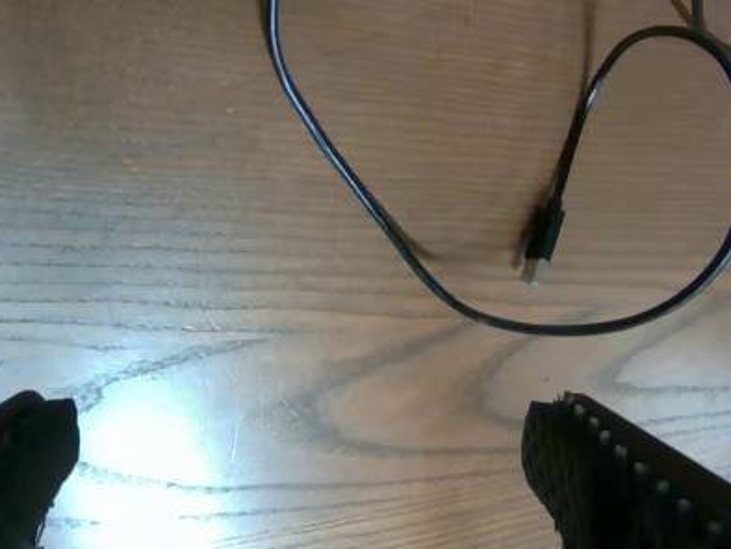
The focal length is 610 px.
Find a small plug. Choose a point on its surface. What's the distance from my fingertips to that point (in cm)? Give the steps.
Where the fingertips would meet: pixel (299, 429), depth ≈ 9.5 cm
Small plug: pixel (550, 216), depth ≈ 30.8 cm
Ahead = object depth − fingertip depth = 30.8 − 9.5 = 21.3 cm
Right of the fingertips ≈ 12.6 cm
Down from the fingertips ≈ -3.4 cm
Total distance = √(ahead² + right² + down²) = √(21.3² + 12.6² + (-3.4)²) = 25.0 cm
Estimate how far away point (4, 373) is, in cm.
23.1
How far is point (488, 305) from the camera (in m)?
0.311
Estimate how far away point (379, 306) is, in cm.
28.7
